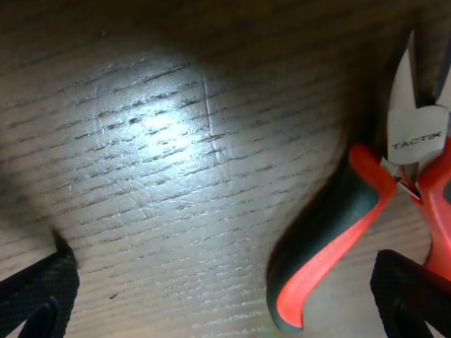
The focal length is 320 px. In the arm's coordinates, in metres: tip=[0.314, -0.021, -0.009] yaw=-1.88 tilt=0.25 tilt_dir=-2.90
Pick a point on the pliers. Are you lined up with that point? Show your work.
Pliers: pixel (418, 164)
Where the gripper would land: (217, 252)
Error right in the image ≈ 0.046 m
Error up in the image ≈ 0.039 m
Image right, in the arm's axes = (cos(yaw), sin(yaw)) = (cos(-1.88), sin(-1.88)) = (-0.304, -0.953)
Image up, in the arm's axes = (-sin(yaw), cos(yaw)) = (0.953, -0.304)
Move = error right · image right + error up · image up = 0.046 · (-0.304, -0.953) + 0.039 · (0.953, -0.304) = (0.023, -0.056) m
Target = tip + move = (0.314, -0.021) + (0.023, -0.056) = (0.337, -0.077) m
Length of the move = √(0.023² + (-0.056)²) = 0.061 m
Lined up (within 0.02 m)? 0.061 ≥ 0.02, so no
